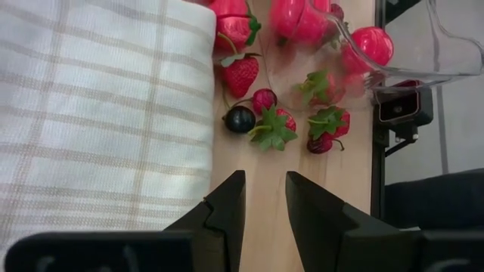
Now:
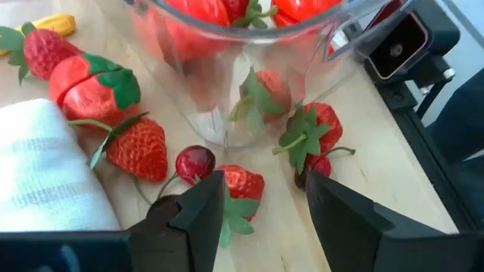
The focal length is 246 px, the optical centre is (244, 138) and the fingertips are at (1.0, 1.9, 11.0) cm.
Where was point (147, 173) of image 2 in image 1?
[239, 88]
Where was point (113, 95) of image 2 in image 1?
[249, 34]
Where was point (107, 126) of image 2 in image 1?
[234, 48]
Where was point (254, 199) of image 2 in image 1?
[293, 133]
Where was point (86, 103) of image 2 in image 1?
[234, 29]
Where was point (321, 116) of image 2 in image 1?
[343, 117]
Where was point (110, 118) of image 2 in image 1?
[238, 45]
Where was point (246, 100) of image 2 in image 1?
[310, 83]
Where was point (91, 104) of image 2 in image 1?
[236, 32]
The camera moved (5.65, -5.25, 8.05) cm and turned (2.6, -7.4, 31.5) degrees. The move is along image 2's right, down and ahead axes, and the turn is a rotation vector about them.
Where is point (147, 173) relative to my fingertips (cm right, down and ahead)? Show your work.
Match in image 1: (239, 88)
Lens distortion: small
Corrected for the turn = (239, 88) rotated by (-2.6, 7.4, -31.5) degrees = (247, 100)
Shift in x = 247 − 147 = 100 px
Pixels from centre = 247 − 244 = 3 px
Depth = (focal length × move right − pixels from centre × move ahead) ÷ shift = (246 × 5.65 − 3 × 8.05) ÷ 100 = (1389.9 − 24.15) ÷ 100 = 1365.75 ÷ 100 = 13.7 cm
Right of the camera = (x − centre x) × depth ÷ focal length = (147 − 244) × 13.7 ÷ 246 = -5.4 cm
Down from the camera = (y − centre y) × depth ÷ focal length = (173 − 138) × 13.7 ÷ 246 = 1.9 cm
From the fingertips = (right, down, depth) − fingertips = (-5.4, 1.9, 13.7) − (1.0, 1.9, 11.0) = (-6.4, 0.0, 2.7) cm
Between the fingers? no
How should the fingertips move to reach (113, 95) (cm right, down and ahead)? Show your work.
Match in image 1: (249, 34)
Lens distortion: small
Corrected for the turn = (249, 34) rotated by (-2.6, 7.4, -31.5) degrees = (228, 51)
Shift in x = 228 − 113 = 115 px
Pixels from centre = 228 − 244 = -16 px
Depth = (focal length × move right − pixels from centre × move ahead) ÷ shift = (246 × 5.65 − (-16) × 8.05) ÷ 115 = (1389.9 − (-128.8)) ÷ 115 = 1518.7 ÷ 115 = 13.2 cm
Right of the camera = (x − centre x) × depth ÷ focal length = (113 − 244) × 13.2 ÷ 246 = -7.0 cm
Down from the camera = (y − centre y) × depth ÷ focal length = (95 − 138) × 13.2 ÷ 246 = -2.3 cm
From the fingertips = (right, down, depth) − fingertips = (-7.0, -2.3, 13.2) − (1.0, 1.9, 11.0) = (-8.0, -4.2, 2.2) cm
Between the fingers? no
